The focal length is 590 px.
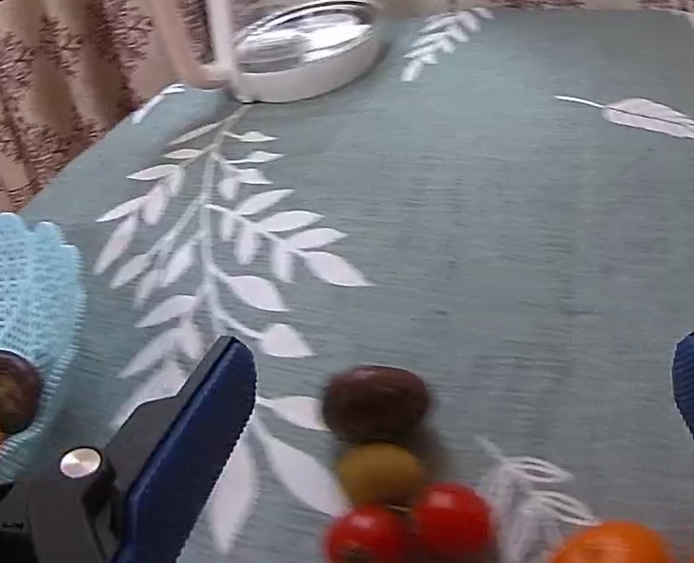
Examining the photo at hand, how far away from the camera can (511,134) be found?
13.95 inches

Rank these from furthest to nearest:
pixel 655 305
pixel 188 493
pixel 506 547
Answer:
1. pixel 655 305
2. pixel 506 547
3. pixel 188 493

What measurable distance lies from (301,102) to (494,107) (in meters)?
0.167

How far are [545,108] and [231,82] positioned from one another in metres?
0.267

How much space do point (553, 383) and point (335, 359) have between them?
0.095m

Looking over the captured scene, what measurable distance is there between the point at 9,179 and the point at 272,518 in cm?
108.5

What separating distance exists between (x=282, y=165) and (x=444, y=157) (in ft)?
0.365

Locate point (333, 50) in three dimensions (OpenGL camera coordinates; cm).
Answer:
(-1.6, 19.1, -46.2)

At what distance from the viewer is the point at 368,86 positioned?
457 millimetres

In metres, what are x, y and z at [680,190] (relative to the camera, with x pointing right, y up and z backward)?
(0.180, 0.046, -0.277)

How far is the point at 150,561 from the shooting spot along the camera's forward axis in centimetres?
7.4

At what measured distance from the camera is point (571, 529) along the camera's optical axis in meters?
0.178

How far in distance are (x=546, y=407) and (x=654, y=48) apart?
346 mm

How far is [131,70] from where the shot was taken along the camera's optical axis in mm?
749

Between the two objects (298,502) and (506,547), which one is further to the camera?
(298,502)

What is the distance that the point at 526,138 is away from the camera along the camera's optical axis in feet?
1.137

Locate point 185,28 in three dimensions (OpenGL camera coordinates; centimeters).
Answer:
(-13.7, 19.4, -42.6)

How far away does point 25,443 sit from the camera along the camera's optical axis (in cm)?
20.3

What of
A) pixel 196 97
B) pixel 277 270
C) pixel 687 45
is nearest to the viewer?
pixel 277 270

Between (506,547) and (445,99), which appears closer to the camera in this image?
(506,547)

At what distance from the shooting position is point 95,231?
0.380 m

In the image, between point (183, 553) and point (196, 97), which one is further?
point (196, 97)

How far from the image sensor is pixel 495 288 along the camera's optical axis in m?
0.268
